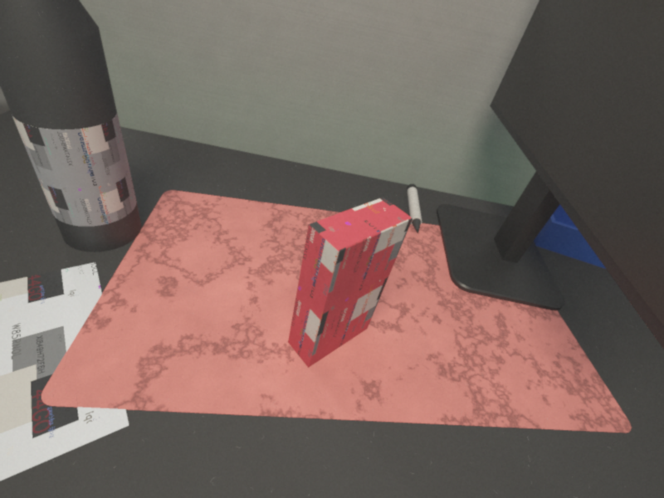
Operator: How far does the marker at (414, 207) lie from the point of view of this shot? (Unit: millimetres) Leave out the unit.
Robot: 608
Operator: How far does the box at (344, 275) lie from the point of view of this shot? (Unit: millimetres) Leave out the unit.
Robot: 287
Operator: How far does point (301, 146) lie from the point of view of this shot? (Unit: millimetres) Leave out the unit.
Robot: 899
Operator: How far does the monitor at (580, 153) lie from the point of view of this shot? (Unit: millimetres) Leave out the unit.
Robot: 408
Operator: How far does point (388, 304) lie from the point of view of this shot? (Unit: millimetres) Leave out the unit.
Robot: 450
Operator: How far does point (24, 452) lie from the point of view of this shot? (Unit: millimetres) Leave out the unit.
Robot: 267
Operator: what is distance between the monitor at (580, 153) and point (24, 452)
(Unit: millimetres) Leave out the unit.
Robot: 605
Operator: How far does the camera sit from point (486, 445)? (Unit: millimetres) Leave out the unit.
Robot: 336
